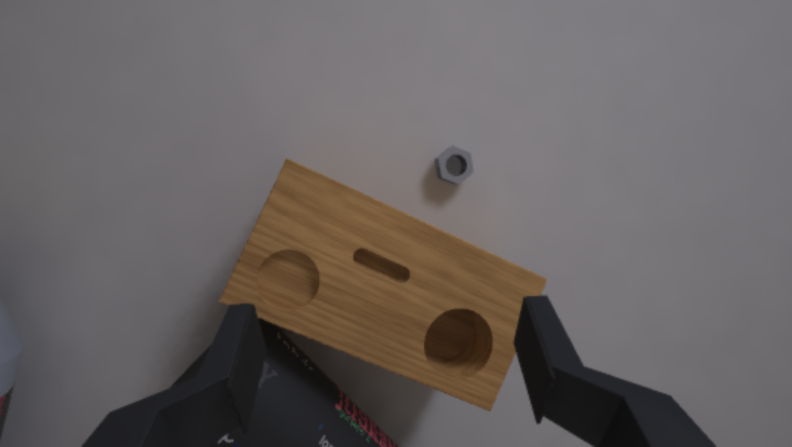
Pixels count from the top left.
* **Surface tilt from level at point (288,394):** 46°
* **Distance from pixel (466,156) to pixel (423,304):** 9.5 centimetres
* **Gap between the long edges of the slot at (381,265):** 0.8 centimetres
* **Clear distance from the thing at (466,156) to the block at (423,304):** 2.8 centimetres
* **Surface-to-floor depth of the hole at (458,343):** 2.6 centimetres
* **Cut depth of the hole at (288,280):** 0.4 centimetres
